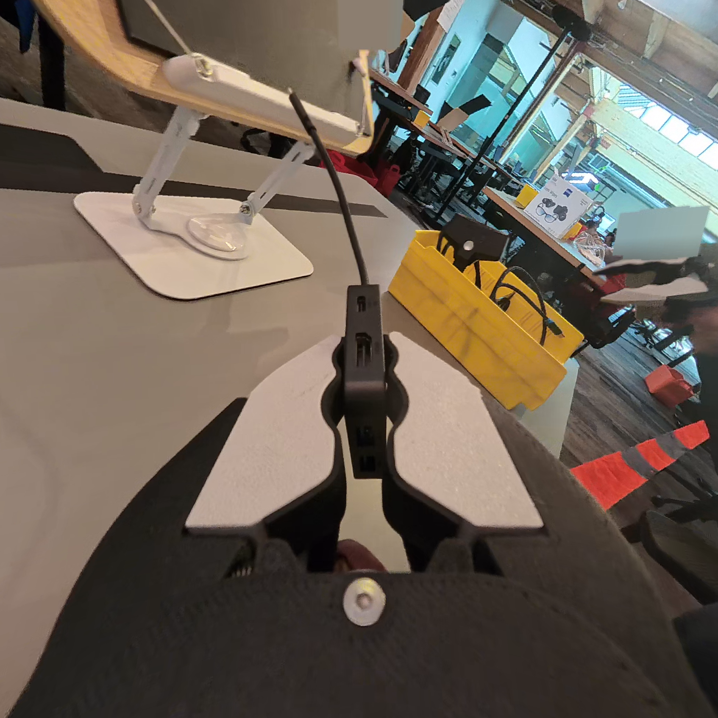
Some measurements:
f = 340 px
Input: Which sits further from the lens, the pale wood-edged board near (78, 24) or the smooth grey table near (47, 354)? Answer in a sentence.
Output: I'd go with the smooth grey table.
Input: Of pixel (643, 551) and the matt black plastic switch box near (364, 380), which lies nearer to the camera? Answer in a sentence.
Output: The matt black plastic switch box near (364, 380) is in front.
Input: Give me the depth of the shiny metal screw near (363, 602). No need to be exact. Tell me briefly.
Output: Close to 5 cm.
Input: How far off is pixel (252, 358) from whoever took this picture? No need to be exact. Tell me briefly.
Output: 32 cm from the camera.
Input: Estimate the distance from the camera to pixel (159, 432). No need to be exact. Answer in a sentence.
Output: That's 24 cm.
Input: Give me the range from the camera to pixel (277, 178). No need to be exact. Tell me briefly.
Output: Looks like 43 cm.
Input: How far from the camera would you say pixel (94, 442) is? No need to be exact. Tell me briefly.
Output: 21 cm or so.
